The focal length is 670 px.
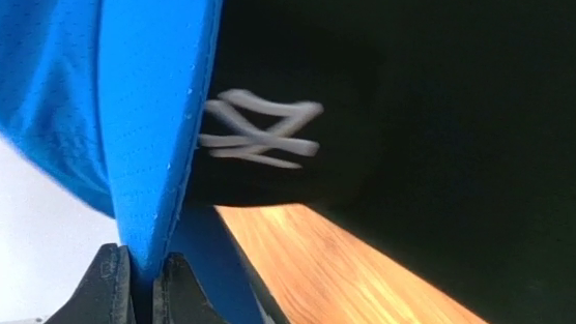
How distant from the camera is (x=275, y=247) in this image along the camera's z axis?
0.609 meters

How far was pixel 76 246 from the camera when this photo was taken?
88.0 centimetres

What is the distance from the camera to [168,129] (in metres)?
0.125

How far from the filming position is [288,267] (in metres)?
0.576

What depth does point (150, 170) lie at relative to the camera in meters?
0.127

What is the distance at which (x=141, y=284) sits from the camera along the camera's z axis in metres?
0.116

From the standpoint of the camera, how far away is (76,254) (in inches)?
34.81
